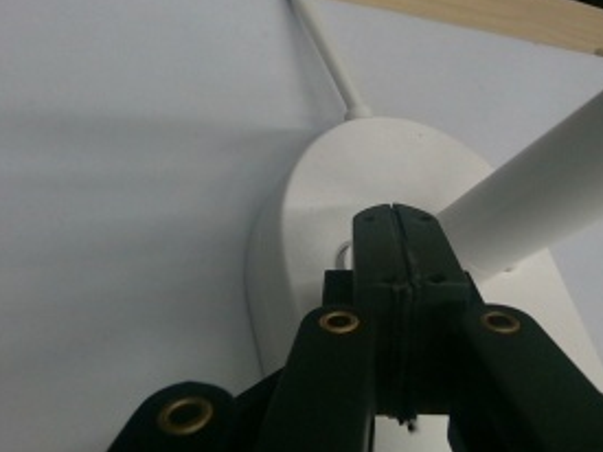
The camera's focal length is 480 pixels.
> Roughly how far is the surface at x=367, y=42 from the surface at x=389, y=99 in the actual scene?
The segment joining the surface at x=367, y=42 and the surface at x=389, y=99 has a length of 3.2cm.
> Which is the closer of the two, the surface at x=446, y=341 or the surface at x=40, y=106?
Of the surface at x=446, y=341 and the surface at x=40, y=106, the lower depth value goes to the surface at x=446, y=341.
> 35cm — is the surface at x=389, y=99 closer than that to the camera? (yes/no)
yes
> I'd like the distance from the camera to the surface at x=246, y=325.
From where the picture was taken, the surface at x=246, y=325 is about 13.6cm away.
